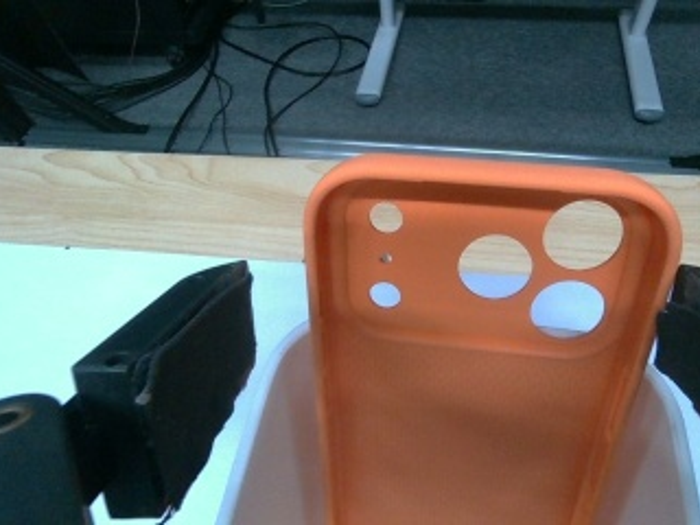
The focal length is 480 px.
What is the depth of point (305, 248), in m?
0.10
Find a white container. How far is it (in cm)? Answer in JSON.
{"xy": [263, 484], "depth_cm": 10.8}
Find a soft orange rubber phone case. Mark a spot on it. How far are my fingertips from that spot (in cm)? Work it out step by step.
Where the fingertips would meet: pixel (445, 289), depth ≈ 11.2 cm
Soft orange rubber phone case: pixel (475, 405), depth ≈ 12.2 cm
Forward = object depth - fingertip depth = 12.2 - 11.2 = 1.0 cm
Right of the fingertips ≈ 0.9 cm
Down from the fingertips ≈ 3.1 cm
Total distance = √(forward² + right² + down²) = √(1.0² + 0.9² + 3.1²) = 3.4 cm
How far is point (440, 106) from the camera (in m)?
1.30
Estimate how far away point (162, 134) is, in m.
1.28
